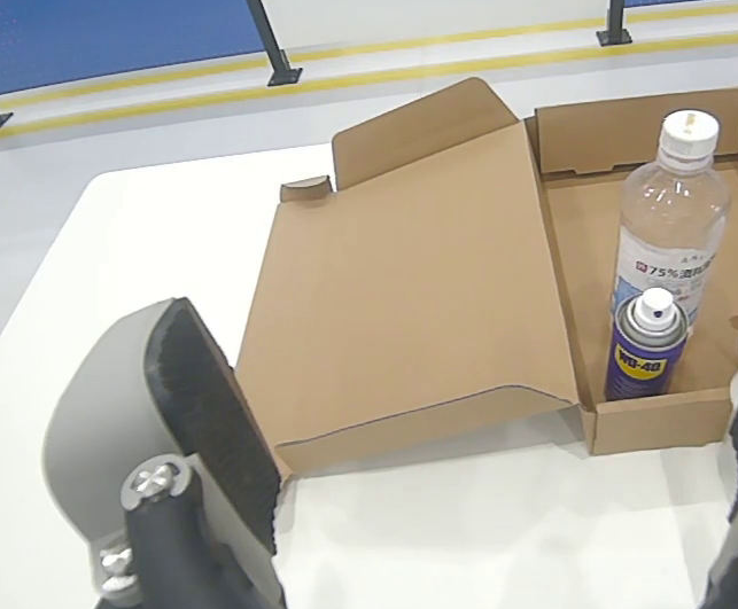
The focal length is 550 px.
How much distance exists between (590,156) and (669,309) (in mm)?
270

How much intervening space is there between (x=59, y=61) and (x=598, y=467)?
310.0 cm

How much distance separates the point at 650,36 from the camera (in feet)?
7.10

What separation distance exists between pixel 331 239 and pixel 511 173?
0.587ft

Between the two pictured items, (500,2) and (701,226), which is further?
(500,2)

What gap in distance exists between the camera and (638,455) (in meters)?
0.34

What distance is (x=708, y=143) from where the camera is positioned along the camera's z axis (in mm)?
266

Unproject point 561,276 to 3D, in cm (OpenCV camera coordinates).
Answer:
(16.1, -2.3, 44.7)

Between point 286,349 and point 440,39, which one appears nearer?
point 286,349

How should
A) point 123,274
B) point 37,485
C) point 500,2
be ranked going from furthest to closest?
point 500,2, point 123,274, point 37,485

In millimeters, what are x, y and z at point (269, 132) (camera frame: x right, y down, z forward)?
(-390, -680, 2282)

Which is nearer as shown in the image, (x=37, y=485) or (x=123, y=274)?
(x=37, y=485)

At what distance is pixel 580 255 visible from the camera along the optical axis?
463 mm

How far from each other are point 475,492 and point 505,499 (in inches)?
0.82

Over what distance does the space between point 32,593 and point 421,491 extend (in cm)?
27.3

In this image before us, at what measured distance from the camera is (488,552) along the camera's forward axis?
1.108ft

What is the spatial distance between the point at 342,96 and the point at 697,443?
2241 millimetres

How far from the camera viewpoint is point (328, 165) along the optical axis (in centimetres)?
64.0

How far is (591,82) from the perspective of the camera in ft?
6.69

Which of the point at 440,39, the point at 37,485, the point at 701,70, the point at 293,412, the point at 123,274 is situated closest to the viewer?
the point at 293,412

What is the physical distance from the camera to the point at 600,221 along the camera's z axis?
480 mm

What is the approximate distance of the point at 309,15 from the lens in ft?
7.98

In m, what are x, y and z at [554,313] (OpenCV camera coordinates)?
(0.124, 0.006, 0.356)
